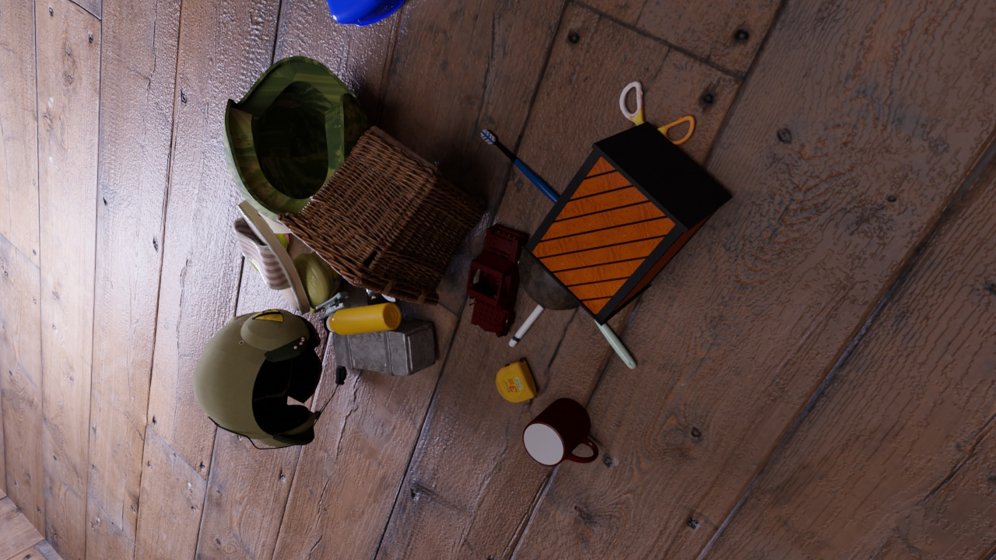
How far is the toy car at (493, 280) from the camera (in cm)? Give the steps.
Endpoints: (503, 225), (485, 331)
True span ≈ 16.2 cm
Span in the image = √((503 - 485)² + (331 - 225)²) = 108 px
Focal length ≈ 710 px
Distance = focal length · true span / span in the image = 710 · 16.2 / 108 = 106.5 cm
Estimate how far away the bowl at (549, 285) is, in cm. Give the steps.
Endpoints: (522, 251), (577, 307)
True span ≈ 11.0 cm
Span in the image = √((577 - 522)² + (307 - 251)²) = 78 px
Distance = focal length · true span / span in the image = 710 · 11.0 / 78 = 100.1 cm
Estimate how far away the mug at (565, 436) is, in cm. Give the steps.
Endpoints: (523, 445), (597, 445)
True span ≈ 11.0 cm
Span in the image = 597 - 523 = 74 px
Distance = focal length · true span / span in the image = 710 · 11.0 / 74 = 105.5 cm
